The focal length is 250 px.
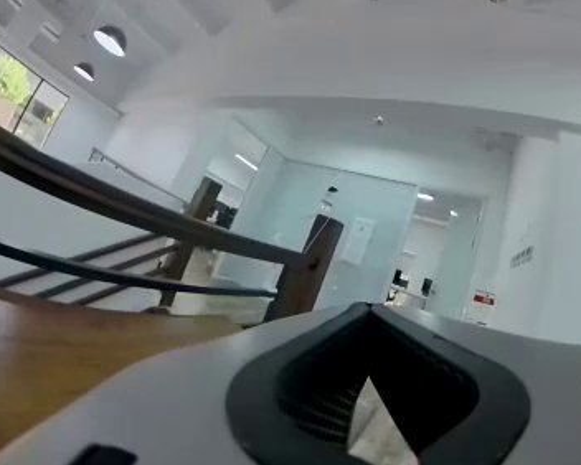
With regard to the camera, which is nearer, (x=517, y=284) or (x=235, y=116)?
(x=517, y=284)

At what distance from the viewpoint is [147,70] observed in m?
4.393

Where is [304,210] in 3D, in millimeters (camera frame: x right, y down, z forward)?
(216, -350, 4006)

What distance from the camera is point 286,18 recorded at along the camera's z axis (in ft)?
7.822

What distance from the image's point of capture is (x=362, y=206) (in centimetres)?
349.9

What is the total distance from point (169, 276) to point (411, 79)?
265.0 cm

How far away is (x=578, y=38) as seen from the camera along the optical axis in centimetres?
61.6

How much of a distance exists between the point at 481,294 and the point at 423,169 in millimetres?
1926

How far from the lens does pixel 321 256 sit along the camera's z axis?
1555mm

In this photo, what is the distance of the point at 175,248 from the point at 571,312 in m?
2.884

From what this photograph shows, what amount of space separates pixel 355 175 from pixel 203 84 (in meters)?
2.468

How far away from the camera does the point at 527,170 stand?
155.4cm

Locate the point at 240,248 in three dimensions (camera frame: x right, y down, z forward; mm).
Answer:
(-201, 64, 1041)

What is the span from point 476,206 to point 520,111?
2.373m

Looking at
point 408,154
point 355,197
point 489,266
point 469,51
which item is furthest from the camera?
point 355,197

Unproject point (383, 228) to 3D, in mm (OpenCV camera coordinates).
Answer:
(1271, -31, 3289)

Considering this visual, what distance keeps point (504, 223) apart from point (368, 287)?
76.91 inches

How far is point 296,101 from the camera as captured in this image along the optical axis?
6.552 feet

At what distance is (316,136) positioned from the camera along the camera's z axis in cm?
403.4

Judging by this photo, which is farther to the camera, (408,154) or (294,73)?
(408,154)

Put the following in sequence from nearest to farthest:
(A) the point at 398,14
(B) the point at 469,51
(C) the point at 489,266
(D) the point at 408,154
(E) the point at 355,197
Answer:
(B) the point at 469,51, (A) the point at 398,14, (C) the point at 489,266, (D) the point at 408,154, (E) the point at 355,197

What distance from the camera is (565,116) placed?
727 mm

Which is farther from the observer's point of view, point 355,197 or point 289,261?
point 355,197
